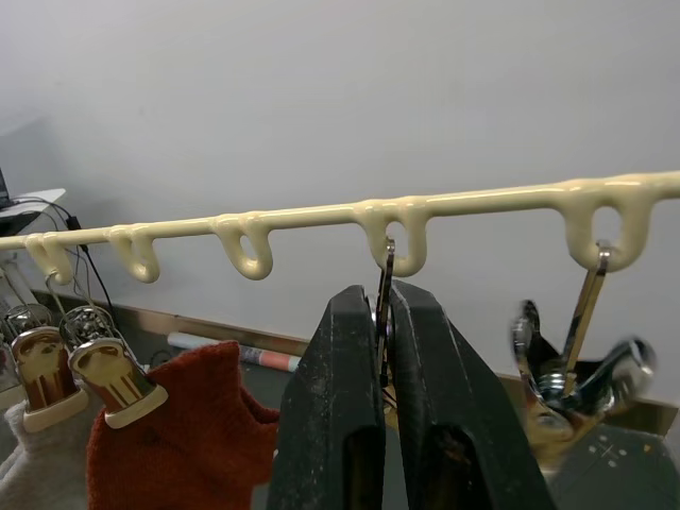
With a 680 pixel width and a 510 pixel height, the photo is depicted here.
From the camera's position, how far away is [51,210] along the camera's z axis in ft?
3.233

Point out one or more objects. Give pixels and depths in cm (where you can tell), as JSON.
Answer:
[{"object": "metal clip", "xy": [387, 272], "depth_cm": 10.2}, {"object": "hanger bar", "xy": [320, 216]}]

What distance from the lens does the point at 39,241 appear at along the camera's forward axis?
0.138 m

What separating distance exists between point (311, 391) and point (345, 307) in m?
0.022

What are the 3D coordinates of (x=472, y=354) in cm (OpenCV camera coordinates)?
(2.3, 1.8, 7.2)

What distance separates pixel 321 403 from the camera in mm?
64

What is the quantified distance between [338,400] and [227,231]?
7.7 centimetres

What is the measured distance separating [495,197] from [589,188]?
0.020 m

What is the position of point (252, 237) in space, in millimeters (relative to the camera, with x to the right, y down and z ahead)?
(-26, -4, 124)

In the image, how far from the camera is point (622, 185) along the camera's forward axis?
0.093 metres

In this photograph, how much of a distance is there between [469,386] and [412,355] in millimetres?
11

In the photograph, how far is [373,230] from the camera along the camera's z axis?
10.8 cm

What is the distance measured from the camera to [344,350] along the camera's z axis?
7.2 centimetres

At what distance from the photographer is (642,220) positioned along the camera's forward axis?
0.313 feet

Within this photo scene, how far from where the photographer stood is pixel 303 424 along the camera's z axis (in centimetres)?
6.2
